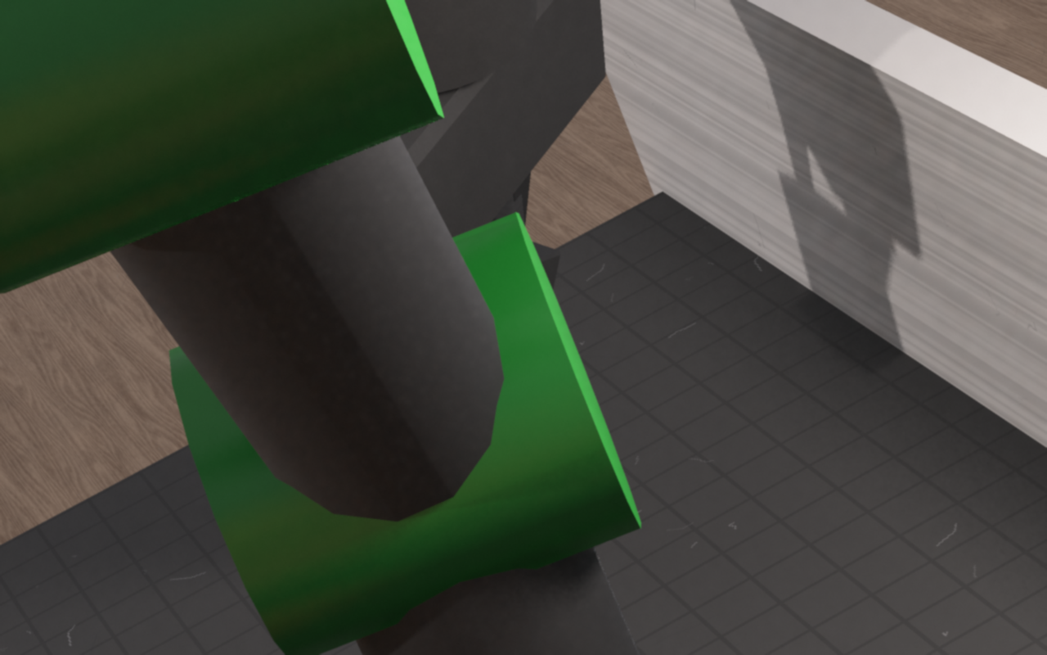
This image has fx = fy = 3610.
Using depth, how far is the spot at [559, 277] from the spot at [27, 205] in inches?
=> 27.9 inches
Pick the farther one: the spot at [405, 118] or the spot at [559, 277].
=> The spot at [559, 277]
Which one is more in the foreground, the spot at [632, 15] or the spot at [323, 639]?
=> The spot at [323, 639]
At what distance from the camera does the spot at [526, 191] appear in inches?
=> 40.8 inches
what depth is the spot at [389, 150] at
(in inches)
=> 23.9 inches
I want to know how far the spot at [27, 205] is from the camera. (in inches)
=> 21.0 inches
